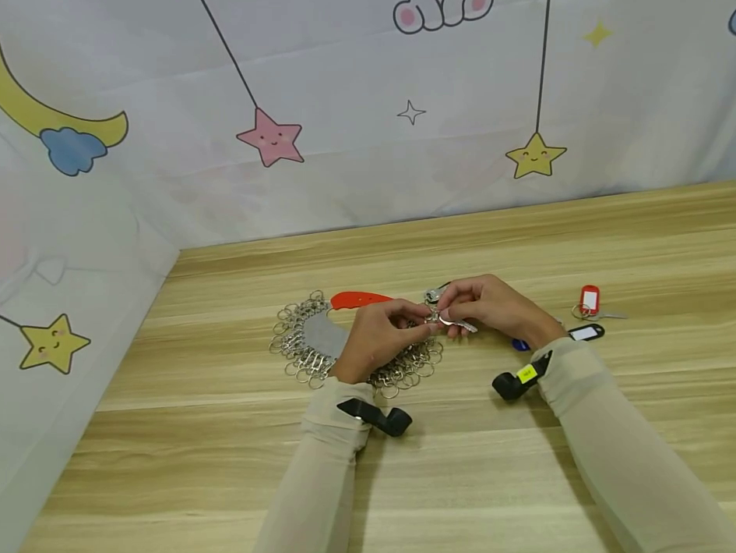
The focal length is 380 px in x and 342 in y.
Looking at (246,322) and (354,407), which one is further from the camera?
(246,322)

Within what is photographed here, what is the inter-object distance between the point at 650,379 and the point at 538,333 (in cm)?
14.0

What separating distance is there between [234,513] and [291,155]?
0.535m

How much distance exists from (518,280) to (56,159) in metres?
0.686

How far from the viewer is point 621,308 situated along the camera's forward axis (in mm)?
481

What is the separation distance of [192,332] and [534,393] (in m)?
0.508

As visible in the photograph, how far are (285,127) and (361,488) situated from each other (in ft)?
1.786

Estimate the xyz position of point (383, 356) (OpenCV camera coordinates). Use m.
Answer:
(0.019, 0.108, 0.464)

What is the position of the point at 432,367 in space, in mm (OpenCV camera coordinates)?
(84, 131, 490)

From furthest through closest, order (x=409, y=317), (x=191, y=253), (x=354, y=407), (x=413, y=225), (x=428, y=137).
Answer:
(x=191, y=253) → (x=413, y=225) → (x=428, y=137) → (x=409, y=317) → (x=354, y=407)

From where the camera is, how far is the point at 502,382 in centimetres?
42.2

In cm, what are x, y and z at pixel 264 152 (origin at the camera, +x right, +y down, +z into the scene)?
(-16.3, -21.8, 61.3)

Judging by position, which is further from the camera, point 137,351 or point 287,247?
point 287,247

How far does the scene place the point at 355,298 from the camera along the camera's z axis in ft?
1.951

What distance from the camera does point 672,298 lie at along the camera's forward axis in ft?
1.557

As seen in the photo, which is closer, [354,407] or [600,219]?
[354,407]

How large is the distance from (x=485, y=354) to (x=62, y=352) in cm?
56.0

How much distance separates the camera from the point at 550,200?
667 millimetres

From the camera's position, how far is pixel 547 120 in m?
0.546

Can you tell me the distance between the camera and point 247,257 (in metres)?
0.723

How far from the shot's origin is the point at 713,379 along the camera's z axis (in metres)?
0.401

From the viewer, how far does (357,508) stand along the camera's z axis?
0.401 metres

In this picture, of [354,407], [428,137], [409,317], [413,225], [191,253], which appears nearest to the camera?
[354,407]
